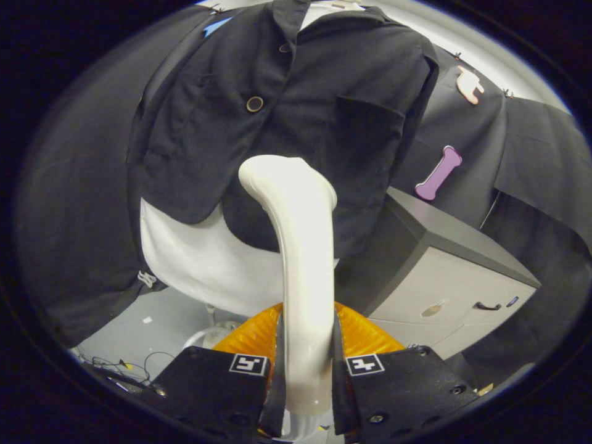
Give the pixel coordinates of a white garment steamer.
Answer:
[303, 258]

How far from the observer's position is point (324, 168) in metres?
0.221

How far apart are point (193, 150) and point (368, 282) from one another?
307mm

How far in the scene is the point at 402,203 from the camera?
0.256 metres

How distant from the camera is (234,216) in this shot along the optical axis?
24.0 centimetres

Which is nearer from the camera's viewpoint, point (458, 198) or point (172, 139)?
point (172, 139)

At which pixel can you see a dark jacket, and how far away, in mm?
(295, 117), 201 mm

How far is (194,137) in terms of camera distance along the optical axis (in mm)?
208

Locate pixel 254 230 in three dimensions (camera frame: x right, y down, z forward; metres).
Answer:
(-0.051, 0.012, 0.244)

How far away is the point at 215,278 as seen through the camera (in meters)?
0.276

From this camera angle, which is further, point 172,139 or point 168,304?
point 168,304

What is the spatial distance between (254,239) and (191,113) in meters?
0.216

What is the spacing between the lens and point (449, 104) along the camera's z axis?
48.4 cm

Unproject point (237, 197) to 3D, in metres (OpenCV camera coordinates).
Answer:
(-0.071, -0.034, 0.233)

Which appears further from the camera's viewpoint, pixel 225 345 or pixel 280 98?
pixel 280 98

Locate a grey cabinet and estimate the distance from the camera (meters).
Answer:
(454, 277), 0.185 meters

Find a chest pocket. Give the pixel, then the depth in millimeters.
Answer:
[368, 123], 193 millimeters

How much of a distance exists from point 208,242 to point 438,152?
0.865 m

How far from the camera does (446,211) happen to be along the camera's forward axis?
0.713 metres

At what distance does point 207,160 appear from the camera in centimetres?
21.5

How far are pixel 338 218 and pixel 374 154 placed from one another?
10.0cm
